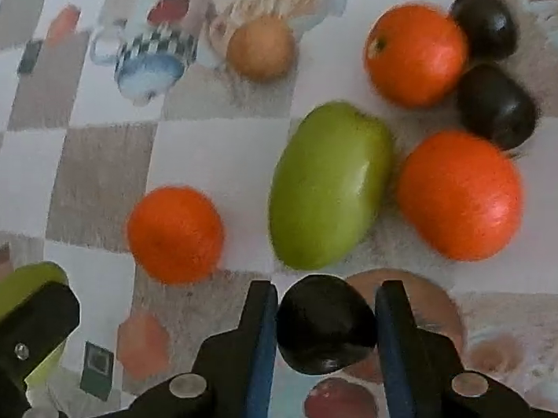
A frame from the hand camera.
open gripper how much for the green mango at (329, 182)?

1.3 inches.

What's the span of the green mango at (329, 182) along its longest direction?

2.1 inches.

Need the farther of the small dark plum-like fruit at (324, 324) and the green mango at (329, 182) from the camera.

The green mango.

Next, the distance between the small dark plum-like fruit at (324, 324) and the green mango at (329, 182).

1.7 inches.

